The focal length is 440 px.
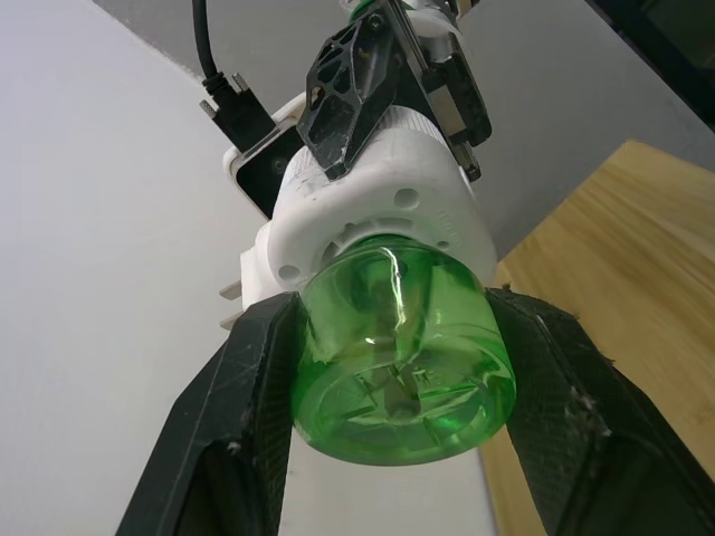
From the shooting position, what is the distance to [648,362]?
35.7 centimetres

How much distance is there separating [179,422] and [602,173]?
2.029 feet

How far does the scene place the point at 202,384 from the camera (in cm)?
6.7

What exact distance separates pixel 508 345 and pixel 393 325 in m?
0.022

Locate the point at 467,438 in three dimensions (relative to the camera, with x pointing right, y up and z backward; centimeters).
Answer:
(2.1, -3.3, -8.4)

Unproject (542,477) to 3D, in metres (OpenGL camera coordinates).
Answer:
(0.031, -0.035, -0.073)

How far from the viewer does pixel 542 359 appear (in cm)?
7.1

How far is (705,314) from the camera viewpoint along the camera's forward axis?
33.4 centimetres

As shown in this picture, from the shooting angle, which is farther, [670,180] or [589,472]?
[670,180]

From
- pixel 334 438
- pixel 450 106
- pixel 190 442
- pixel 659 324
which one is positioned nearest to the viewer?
pixel 190 442

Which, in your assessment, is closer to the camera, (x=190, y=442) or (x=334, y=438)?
(x=190, y=442)

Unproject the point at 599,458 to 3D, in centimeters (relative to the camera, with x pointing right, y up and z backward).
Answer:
(3.4, -2.7, -6.0)

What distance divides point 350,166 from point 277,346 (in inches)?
1.83

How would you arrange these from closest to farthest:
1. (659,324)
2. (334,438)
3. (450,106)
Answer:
(334,438), (450,106), (659,324)

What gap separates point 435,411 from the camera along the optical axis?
0.267 ft

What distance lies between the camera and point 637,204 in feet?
1.540

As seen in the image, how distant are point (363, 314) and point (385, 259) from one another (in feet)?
0.039

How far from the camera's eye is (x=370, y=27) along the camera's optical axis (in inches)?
4.95

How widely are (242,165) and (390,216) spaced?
0.308 feet

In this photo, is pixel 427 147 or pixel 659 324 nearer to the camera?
pixel 427 147

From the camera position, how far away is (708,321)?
0.330m

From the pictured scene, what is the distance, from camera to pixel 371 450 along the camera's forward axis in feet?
0.280

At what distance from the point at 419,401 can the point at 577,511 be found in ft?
0.095
